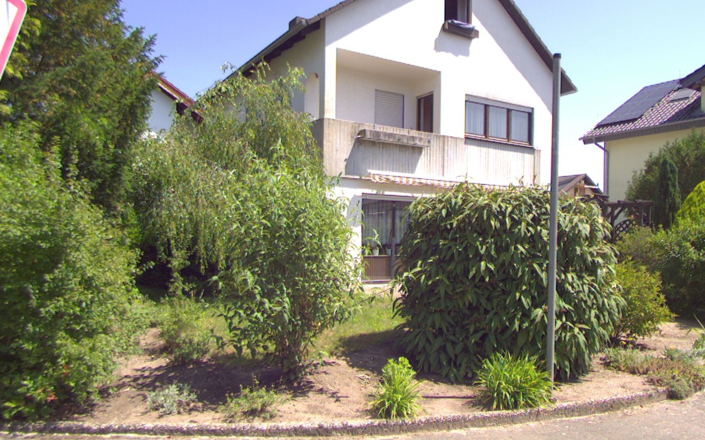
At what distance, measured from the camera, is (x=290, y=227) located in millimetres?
4654

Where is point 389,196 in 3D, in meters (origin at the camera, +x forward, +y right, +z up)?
(12.85, 0.90, 0.54)

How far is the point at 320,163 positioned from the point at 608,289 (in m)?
6.90

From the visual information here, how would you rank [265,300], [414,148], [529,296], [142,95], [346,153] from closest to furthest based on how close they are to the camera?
[265,300], [529,296], [142,95], [346,153], [414,148]

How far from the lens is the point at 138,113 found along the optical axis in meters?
8.70

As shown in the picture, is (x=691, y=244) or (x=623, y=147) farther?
(x=623, y=147)

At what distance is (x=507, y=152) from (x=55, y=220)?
42.8 ft

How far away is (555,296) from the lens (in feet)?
16.2

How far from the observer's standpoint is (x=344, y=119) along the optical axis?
471 inches

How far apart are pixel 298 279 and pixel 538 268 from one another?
2235mm

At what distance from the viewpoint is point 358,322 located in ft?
23.2

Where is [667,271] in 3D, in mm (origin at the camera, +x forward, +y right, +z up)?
(9278, 5556, -877)

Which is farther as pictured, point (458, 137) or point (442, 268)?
point (458, 137)

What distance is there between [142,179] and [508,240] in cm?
757

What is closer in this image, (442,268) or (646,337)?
(442,268)

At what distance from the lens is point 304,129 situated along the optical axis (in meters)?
10.4

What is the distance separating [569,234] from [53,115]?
6.69 m

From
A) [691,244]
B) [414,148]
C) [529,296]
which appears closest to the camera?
[529,296]

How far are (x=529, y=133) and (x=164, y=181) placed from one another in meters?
10.6

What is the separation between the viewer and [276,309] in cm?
451

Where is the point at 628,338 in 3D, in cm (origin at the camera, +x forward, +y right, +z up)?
(675, 356, -147)

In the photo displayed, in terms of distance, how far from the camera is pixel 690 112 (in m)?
23.4

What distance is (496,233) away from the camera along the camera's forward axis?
17.0ft
